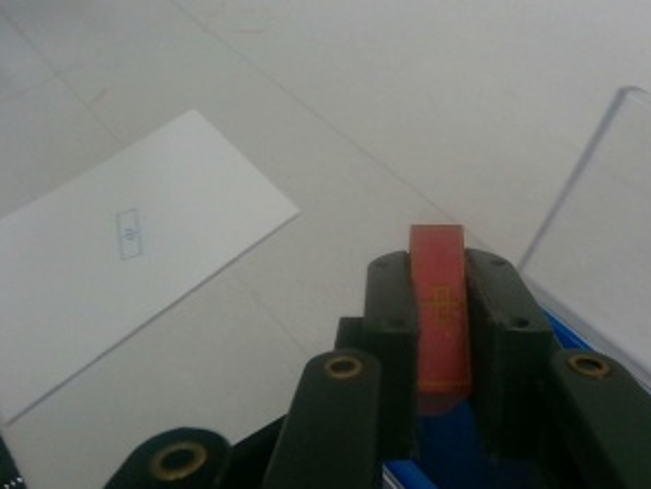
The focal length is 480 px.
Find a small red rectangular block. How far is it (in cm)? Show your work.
Position in the image: (436, 241)
Edge pixels: (435, 226), (447, 411)
Size in the image = sqrt((447 - 435)^2 + (411 - 226)^2) = 185 px
True size ≈ 3.9 cm
Depth = focal length * true size / size in the image = 480 * 3.9 / 185 = 10.1 cm
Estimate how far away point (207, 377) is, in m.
0.19
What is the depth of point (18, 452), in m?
0.18
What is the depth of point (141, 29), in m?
0.32
